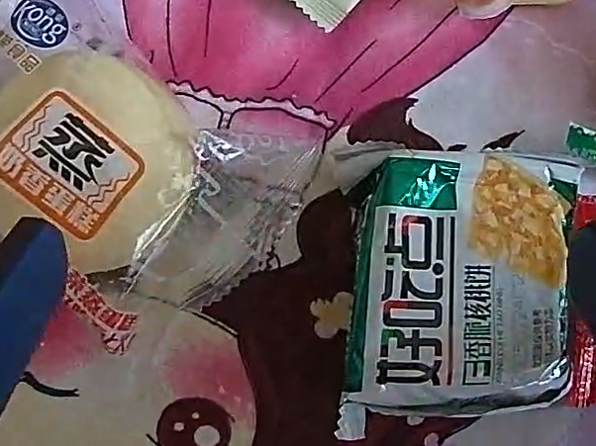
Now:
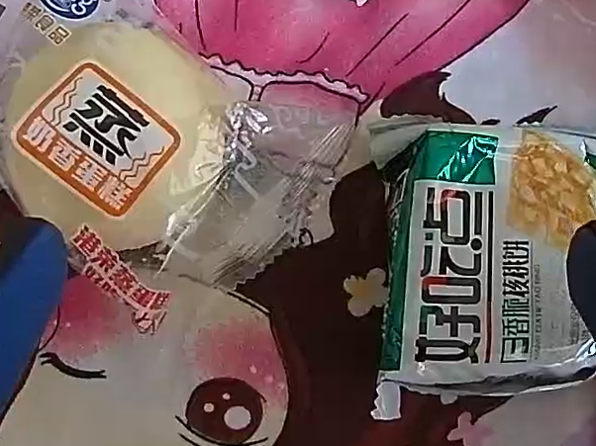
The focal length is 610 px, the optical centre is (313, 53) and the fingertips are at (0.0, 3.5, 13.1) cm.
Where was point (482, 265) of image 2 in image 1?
[444, 290]
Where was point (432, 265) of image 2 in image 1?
[393, 289]
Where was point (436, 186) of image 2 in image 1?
[397, 212]
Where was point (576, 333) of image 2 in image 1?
[540, 355]
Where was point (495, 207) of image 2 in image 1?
[457, 232]
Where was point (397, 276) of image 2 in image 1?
[359, 300]
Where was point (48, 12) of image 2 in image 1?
[19, 41]
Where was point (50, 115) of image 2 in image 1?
[20, 141]
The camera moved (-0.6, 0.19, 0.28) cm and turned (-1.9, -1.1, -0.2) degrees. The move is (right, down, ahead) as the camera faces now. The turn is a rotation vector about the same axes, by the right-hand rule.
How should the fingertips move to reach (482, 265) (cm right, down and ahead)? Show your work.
In image 1: (444, 290)
Lens distortion: too large to triangulate
Depth ≈ 12.8 cm
Right of the camera ≈ 3.8 cm
Down from the camera ≈ 4.8 cm
From the fingertips = (right, down, depth) - fingertips = (3.8, 4.8, 12.8) - (0.0, 3.5, 13.1) = (3.8, 1.3, -0.3) cm
Is that point where the fingertips would close? maybe
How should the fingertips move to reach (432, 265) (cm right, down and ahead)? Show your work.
In image 1: (393, 289)
Lens distortion: significant, but it mostly cancels in the depth
Corrected for the turn = (393, 289) rotated by (1.9, 1.1, 0.2) degrees = (403, 267)
Parallax in x = 403 - 432 = -29 px
Pixels from centre = 403 - 313 = 90 px
Depth = (focal length · move right - pixels from centre · move ahead) / parallax = (610 · (-0.6) - 90 · 0.28) / (-29) = (-366 - 25.2) / (-29) = -391.2 / (-29) = 13.5 cm
Right of the camera ≈ 2.8 cm
Down from the camera ≈ 5.0 cm
From the fingertips = (right, down, depth) - fingertips = (2.8, 5.0, 13.5) - (0.0, 3.5, 13.1) = (2.8, 1.5, 0.4) cm
Is that point where the fingertips would close? maybe
